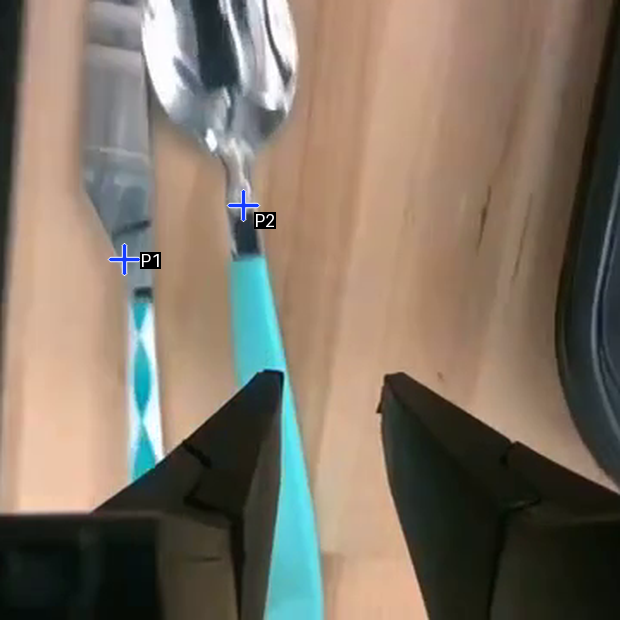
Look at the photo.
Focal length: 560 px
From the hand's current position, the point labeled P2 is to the left.
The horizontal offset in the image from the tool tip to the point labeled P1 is 6 cm left.
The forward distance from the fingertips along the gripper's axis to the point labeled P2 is 7 cm.
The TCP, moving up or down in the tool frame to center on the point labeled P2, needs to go 3 cm up.
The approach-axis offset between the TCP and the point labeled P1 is 6 cm.
